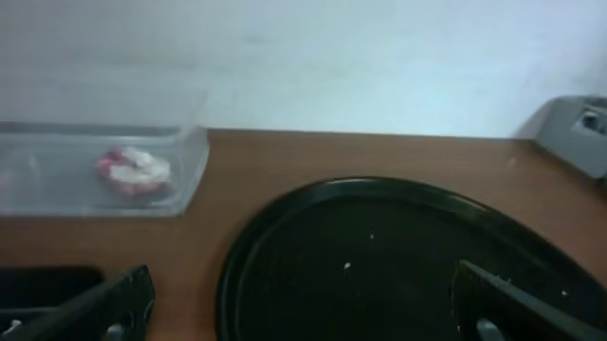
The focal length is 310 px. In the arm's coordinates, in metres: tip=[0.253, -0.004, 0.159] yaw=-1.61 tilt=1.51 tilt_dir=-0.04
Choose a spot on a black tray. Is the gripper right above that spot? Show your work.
Black tray: at (344, 256)
Going straight down, the gripper lands: below the picture
Error right in the picture ≈ 0.055 m
Error up in the picture ≈ 0.178 m
Picture right, in the arm's axes = (cos(yaw), sin(yaw)) = (cos(-1.61), sin(-1.61)) = (-0.039, -0.999)
Picture up, in the arm's axes = (-sin(yaw), cos(yaw)) = (0.999, -0.039)
Move = error right × picture right + error up × picture up = 0.055 × (-0.039, -0.999) + 0.178 × (0.999, -0.039) = (0.176, -0.062) m
New position = tip + move = (0.253, -0.004) + (0.176, -0.062) = (0.429, -0.066) m
Length of the move = √(0.176² + (-0.062)²) = 0.187 m
Lined up (within 0.02 m)? 0.187 ≥ 0.02, so no
